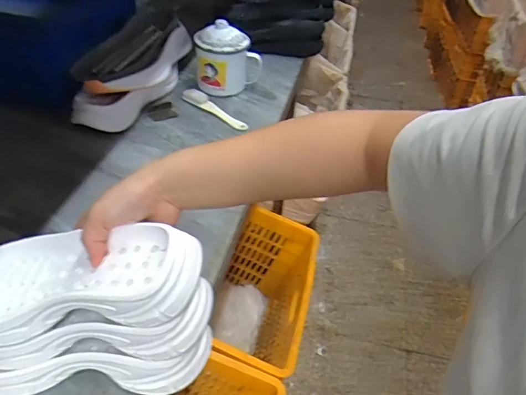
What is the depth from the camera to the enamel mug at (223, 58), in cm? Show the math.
Edge pixels: (221, 18), (221, 97)
True span across the view ≈ 15.7 cm
Span in pixels = 97 − 18 = 79 px
Focal length ≈ 440 px
Depth = focal length × true span ÷ span in pixels = 440 × 15.7 ÷ 79 = 87.4 cm
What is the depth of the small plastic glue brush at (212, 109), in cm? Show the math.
Edge pixels: (183, 91), (248, 127)
True span across the view ≈ 14.1 cm
Span in pixels = √((248 − 183)² + (127 − 91)²) = 74 px
Depth = focal length × true span ÷ span in pixels = 440 × 14.1 ÷ 74 = 83.8 cm
